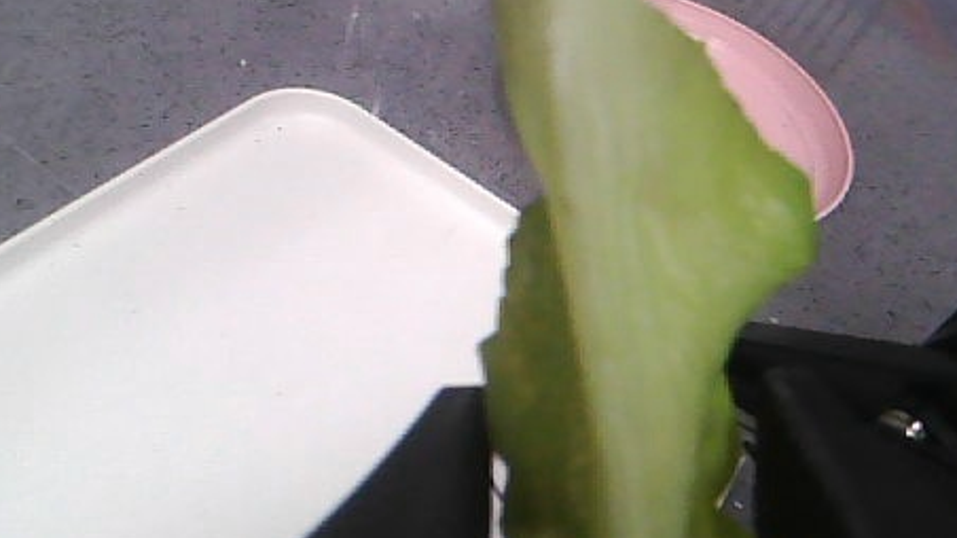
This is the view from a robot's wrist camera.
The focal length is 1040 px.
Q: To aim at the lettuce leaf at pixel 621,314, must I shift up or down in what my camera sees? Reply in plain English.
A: Up.
